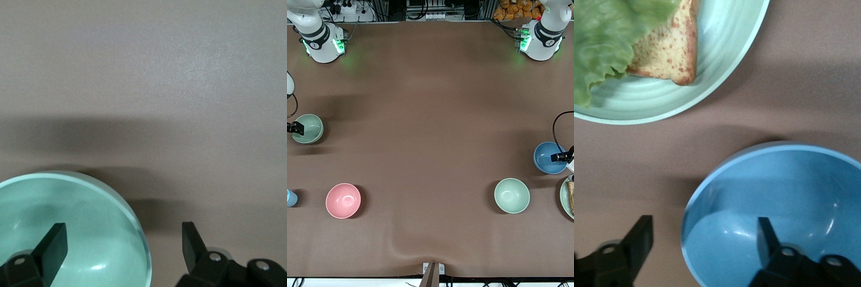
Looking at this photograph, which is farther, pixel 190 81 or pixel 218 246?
pixel 218 246

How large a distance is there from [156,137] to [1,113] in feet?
0.42

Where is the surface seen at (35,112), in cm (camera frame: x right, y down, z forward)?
(-8.8, -2.5, 18.7)

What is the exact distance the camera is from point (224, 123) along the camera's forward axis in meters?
0.19

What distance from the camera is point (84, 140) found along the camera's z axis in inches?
7.50

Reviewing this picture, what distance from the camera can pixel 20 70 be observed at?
0.18 metres

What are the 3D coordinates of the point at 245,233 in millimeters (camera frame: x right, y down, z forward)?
(91, 79, 204)

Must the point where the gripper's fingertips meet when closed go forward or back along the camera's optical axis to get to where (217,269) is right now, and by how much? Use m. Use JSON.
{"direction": "back", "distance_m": 0.064}

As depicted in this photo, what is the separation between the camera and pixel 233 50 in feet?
0.59

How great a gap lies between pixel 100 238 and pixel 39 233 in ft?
0.17

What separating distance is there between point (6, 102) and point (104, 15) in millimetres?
105

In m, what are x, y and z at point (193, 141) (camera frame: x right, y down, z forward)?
(0.041, -0.002, 0.190)

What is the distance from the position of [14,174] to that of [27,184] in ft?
0.09

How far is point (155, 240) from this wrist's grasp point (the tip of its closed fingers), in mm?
55

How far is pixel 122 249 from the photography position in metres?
0.19

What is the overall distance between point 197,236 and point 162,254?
91mm

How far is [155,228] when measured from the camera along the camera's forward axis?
0.668 ft

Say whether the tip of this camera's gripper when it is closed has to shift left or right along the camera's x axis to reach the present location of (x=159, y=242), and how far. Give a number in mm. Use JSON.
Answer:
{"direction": "right", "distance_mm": 27}

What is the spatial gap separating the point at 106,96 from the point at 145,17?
0.219ft

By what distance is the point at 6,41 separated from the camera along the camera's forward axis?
178 millimetres

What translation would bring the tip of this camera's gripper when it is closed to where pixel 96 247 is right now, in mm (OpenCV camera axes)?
(-28, 30, 36)

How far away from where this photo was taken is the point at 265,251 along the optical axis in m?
0.21

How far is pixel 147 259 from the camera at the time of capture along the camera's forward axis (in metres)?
0.16

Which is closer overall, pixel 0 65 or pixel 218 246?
pixel 0 65

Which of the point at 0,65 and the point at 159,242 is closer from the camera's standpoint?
the point at 0,65
